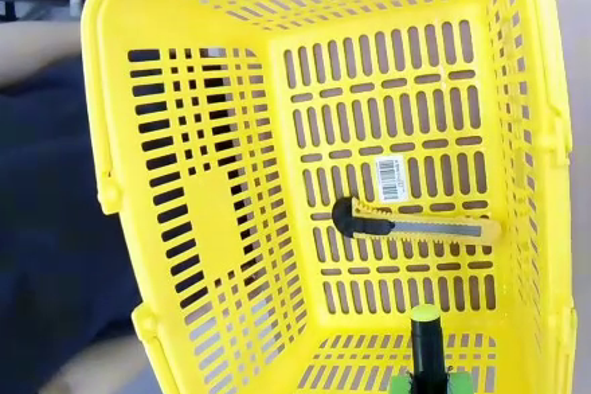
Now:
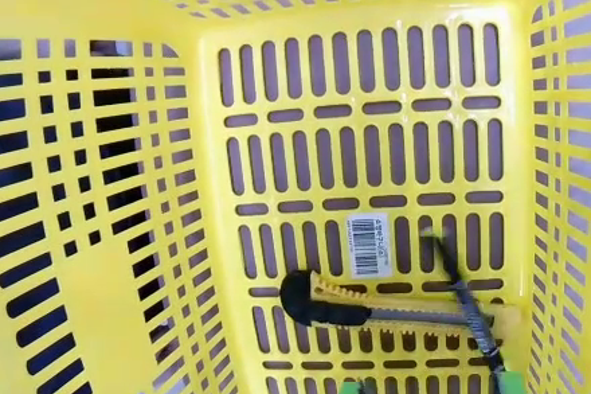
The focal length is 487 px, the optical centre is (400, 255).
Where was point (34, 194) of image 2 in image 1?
[171, 137]
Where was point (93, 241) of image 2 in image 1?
[206, 168]
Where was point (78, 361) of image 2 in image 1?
[193, 239]
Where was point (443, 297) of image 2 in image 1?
[446, 215]
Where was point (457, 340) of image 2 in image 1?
[458, 248]
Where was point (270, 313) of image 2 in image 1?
[325, 232]
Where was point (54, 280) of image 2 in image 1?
[181, 188]
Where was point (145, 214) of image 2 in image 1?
[239, 156]
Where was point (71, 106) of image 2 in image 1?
[191, 88]
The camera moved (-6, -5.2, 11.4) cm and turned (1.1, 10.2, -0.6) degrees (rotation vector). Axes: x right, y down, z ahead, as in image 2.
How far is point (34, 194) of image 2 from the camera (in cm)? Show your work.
In image 1: (171, 137)
Lens distortion: too large to triangulate
Depth ≈ 14.9 cm
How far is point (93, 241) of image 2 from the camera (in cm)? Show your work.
In image 1: (206, 168)
Lens distortion: too large to triangulate
Depth ≈ 18.5 cm
